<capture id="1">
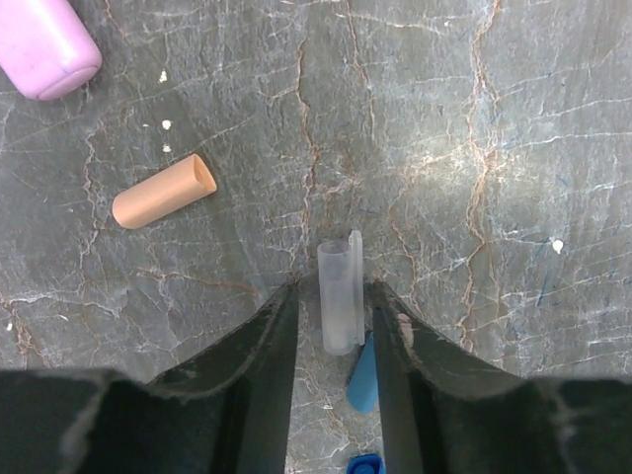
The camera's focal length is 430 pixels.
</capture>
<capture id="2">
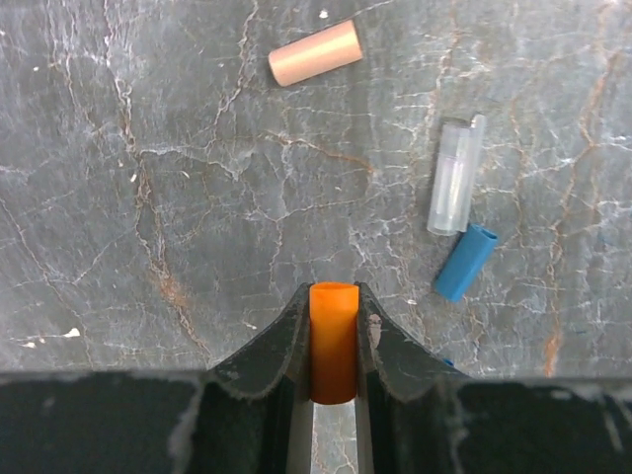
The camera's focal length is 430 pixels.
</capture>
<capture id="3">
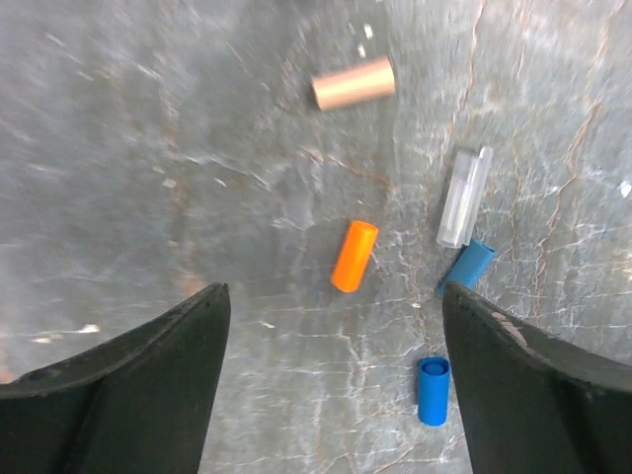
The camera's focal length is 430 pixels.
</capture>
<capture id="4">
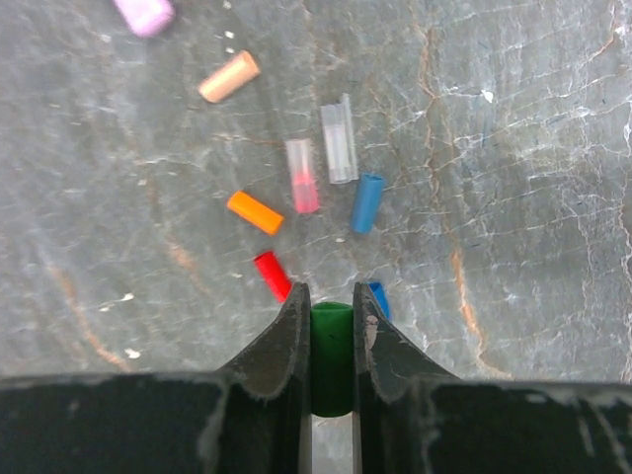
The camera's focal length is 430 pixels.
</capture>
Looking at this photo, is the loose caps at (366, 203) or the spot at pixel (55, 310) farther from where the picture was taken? spot at pixel (55, 310)
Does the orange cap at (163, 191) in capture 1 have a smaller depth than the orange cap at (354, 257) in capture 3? yep
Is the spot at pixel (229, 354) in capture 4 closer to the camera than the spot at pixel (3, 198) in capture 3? nope
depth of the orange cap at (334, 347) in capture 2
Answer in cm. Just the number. 10.8
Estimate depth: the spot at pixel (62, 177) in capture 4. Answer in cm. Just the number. 27.6
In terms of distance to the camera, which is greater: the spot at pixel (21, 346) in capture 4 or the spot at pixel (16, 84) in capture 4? spot at pixel (21, 346) in capture 4
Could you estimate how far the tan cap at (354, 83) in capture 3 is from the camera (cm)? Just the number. 16.2
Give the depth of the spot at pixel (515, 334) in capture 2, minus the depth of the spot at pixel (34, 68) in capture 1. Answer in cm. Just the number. 6.9
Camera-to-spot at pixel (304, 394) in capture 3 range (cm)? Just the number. 22.0
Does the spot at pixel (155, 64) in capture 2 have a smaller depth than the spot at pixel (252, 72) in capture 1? nope
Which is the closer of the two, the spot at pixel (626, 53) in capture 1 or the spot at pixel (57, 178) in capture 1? spot at pixel (626, 53) in capture 1
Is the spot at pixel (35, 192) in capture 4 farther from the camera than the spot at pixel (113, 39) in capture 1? yep
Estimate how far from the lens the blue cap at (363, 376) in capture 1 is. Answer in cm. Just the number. 15.7
